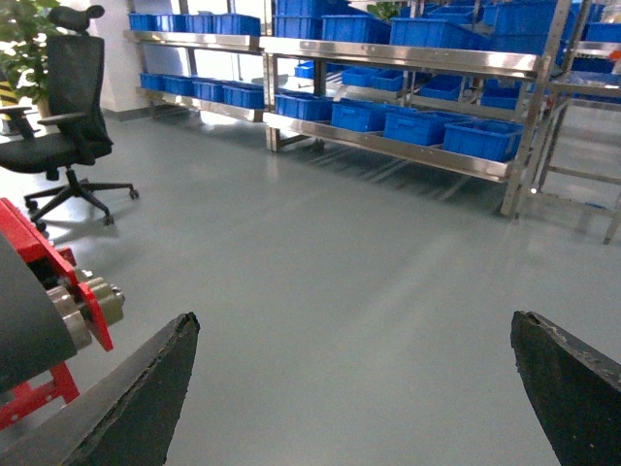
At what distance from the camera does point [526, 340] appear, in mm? It's 94 millimetres away.
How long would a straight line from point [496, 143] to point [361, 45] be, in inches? About 38.8 inches, straight-line.
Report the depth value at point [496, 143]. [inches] 83.7 inches or so.
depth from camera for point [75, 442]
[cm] Estimated at 6.1 centimetres.
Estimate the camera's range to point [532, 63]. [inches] The camera is 72.9 inches from point [532, 63].
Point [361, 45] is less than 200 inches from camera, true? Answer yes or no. Yes.
